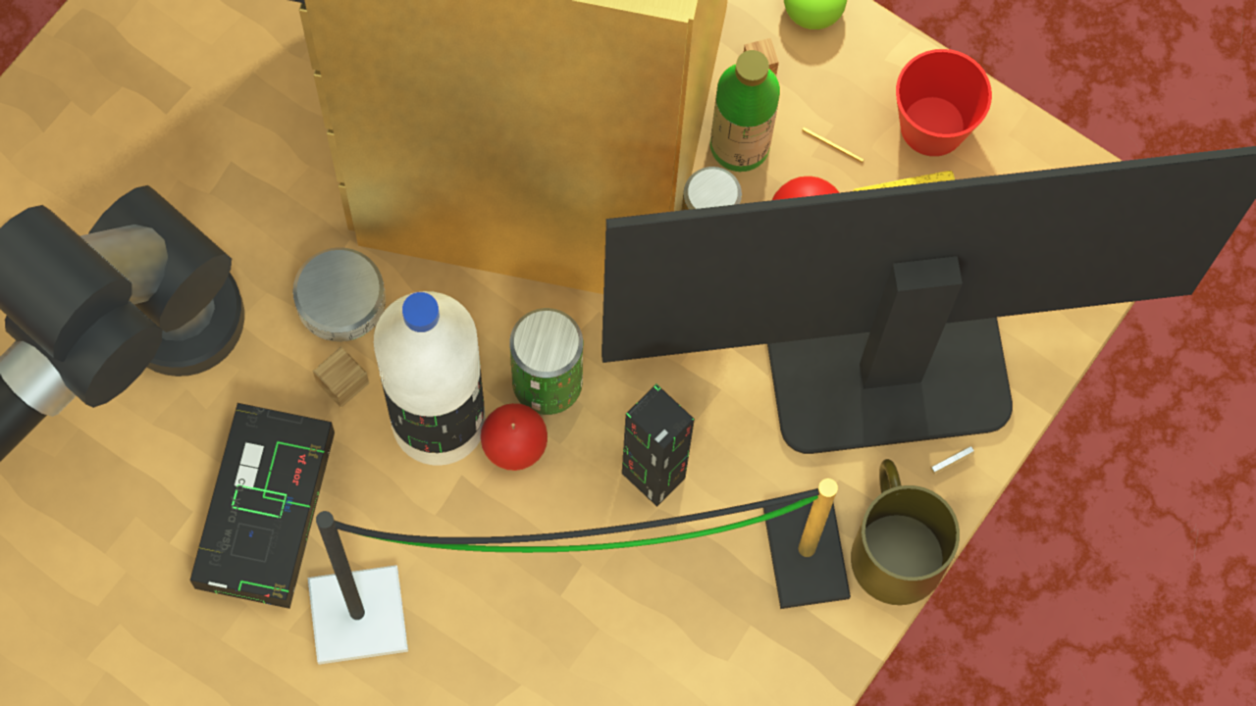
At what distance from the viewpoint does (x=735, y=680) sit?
2357mm

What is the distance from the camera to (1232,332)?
11.327 ft

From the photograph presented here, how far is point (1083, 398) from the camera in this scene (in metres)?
3.42

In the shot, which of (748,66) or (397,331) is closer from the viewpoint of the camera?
(397,331)

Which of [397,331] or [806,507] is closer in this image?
[397,331]

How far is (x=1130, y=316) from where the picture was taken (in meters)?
3.46

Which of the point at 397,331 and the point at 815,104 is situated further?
the point at 815,104

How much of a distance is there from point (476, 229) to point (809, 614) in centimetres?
46.5

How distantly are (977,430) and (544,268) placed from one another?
1.421 ft

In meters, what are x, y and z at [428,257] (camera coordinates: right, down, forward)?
(-0.190, -0.091, 2.474)

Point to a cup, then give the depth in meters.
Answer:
(941,100), 2.540 meters

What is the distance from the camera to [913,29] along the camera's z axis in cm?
256.8

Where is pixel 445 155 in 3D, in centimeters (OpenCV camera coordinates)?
(-15.6, -16.9, 222.3)

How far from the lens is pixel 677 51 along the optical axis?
193.7 centimetres

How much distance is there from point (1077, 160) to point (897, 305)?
40.1 cm

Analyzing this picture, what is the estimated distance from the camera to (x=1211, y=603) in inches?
131.27

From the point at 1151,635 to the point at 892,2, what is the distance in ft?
3.09

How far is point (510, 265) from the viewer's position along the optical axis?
2448mm
